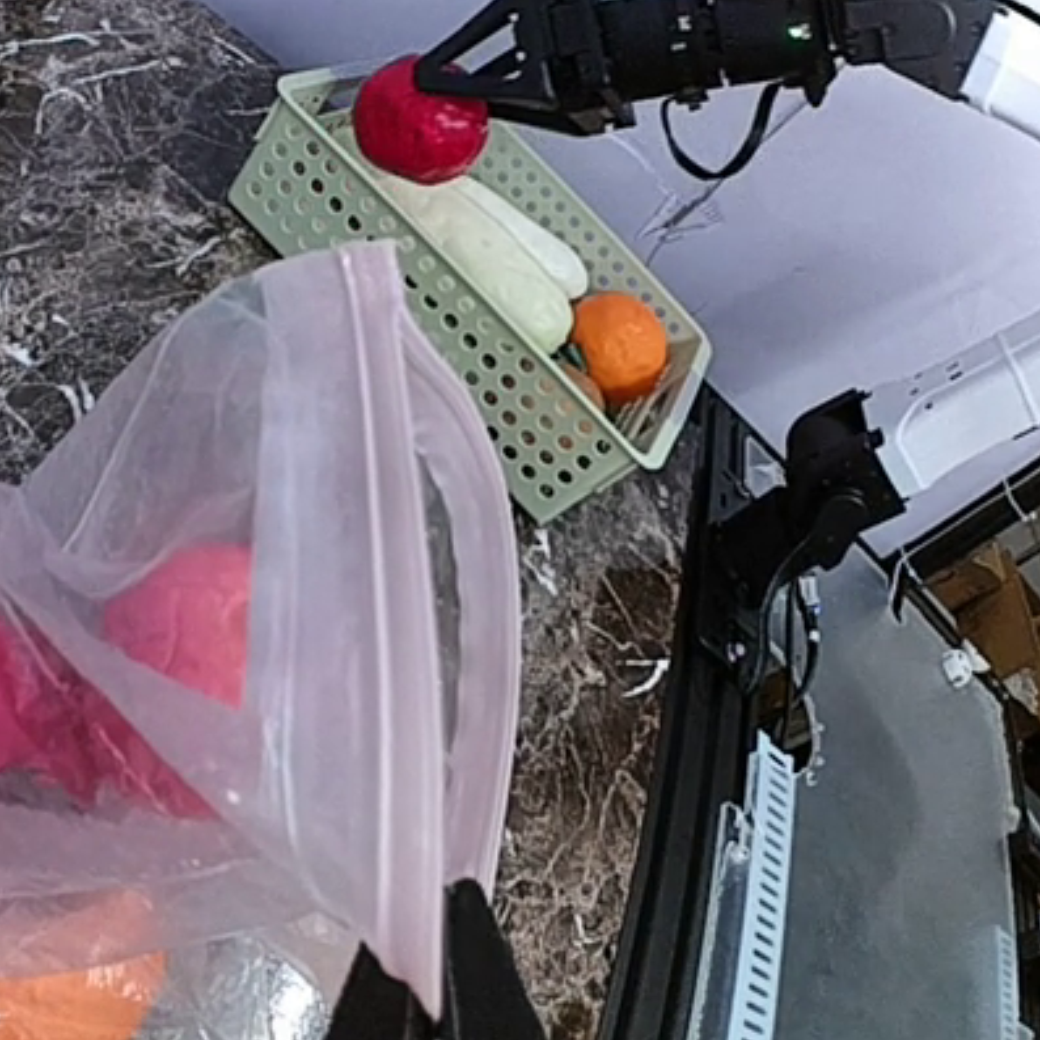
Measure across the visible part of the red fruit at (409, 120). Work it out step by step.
Actual size: about 7.3 cm
Edges: (361, 89), (473, 162)
Size in pixels = sqrt((473 - 361)^2 + (162 - 89)^2) = 134 px
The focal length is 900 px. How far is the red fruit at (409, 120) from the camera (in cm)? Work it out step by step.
Depth = focal length * actual size / size in pixels = 900 * 7.3 / 134 = 49.0 cm
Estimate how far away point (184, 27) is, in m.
0.605
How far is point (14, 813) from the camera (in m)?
0.178
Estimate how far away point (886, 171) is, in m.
0.628
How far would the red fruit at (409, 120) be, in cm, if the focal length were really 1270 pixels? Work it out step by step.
Depth = focal length * actual size / size in pixels = 1270 * 7.3 / 134 = 69.2 cm
